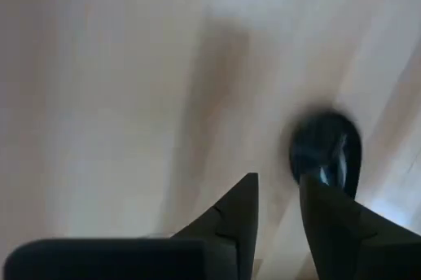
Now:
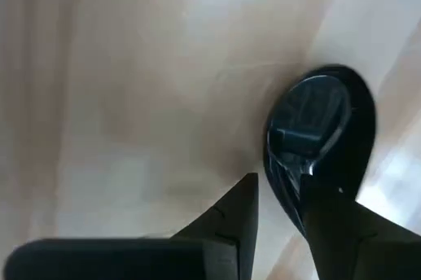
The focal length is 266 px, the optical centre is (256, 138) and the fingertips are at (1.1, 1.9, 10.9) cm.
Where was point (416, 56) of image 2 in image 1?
[409, 79]
